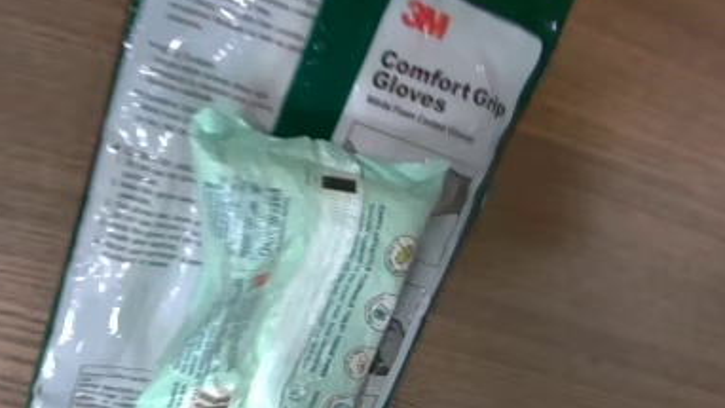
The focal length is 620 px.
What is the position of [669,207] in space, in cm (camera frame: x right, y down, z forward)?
(12.1, 0.2, 25.5)

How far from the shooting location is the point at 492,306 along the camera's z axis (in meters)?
0.250

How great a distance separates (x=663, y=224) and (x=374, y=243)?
136 mm

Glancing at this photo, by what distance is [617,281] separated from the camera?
0.259 metres

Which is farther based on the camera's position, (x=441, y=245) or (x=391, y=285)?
(x=441, y=245)

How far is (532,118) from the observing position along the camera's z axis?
0.766 ft

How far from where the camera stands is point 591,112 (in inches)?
9.36

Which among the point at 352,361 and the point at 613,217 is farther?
the point at 613,217

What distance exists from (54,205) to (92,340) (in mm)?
49

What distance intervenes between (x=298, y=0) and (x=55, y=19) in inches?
3.06

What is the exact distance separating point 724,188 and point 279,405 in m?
0.195

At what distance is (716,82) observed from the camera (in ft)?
0.806

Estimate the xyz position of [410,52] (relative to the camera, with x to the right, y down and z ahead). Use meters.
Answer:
(0.015, -0.049, 0.206)

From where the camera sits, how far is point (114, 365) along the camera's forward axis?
0.693 ft

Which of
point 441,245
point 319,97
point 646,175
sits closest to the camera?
point 319,97

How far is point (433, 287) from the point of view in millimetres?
242

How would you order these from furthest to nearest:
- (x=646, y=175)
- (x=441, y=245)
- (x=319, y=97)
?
(x=646, y=175) → (x=441, y=245) → (x=319, y=97)

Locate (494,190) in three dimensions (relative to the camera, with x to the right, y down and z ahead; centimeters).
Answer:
(4.9, -0.5, 23.8)

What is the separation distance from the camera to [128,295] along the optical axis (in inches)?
8.17

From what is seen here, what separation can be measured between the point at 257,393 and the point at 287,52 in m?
0.108

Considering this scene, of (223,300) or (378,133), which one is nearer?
(223,300)

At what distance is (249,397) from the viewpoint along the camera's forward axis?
189 millimetres

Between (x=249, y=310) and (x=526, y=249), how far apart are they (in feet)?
0.393
